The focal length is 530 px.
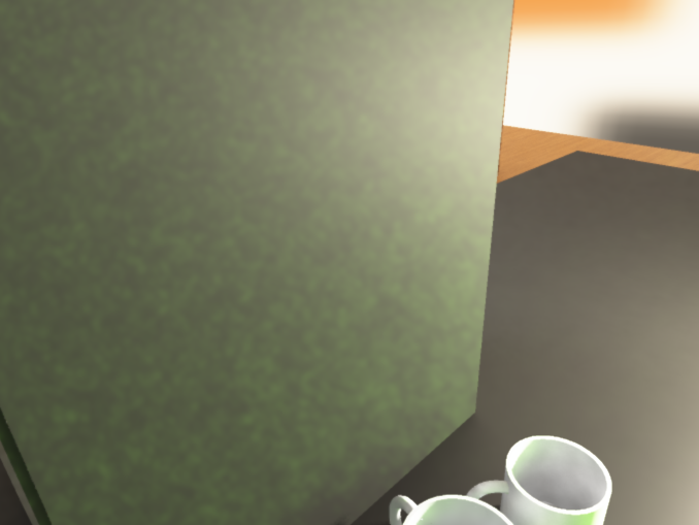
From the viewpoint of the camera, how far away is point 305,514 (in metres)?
0.455

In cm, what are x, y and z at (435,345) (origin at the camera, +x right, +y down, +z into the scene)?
(8.5, 8.2, 52.9)

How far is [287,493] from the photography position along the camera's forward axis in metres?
0.427

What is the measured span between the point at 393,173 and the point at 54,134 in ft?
0.786

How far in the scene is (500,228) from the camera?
114.4cm

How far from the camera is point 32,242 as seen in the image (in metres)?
0.234

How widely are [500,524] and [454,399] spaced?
187mm

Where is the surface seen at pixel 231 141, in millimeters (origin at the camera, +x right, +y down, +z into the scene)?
(-66, -68, 294)

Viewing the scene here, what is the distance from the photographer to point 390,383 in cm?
49.0

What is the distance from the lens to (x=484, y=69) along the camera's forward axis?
1.469ft

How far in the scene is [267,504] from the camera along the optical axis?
1.354 ft

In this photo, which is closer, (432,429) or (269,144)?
(269,144)

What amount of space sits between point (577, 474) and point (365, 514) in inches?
8.05

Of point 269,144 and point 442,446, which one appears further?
point 442,446

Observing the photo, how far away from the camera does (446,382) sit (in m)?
0.571

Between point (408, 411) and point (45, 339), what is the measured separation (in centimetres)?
36.5

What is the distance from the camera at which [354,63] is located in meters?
0.342

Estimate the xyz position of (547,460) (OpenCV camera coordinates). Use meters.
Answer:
(0.187, 0.187, 0.506)

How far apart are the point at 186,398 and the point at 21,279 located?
0.416 ft

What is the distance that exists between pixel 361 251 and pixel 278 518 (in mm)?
230
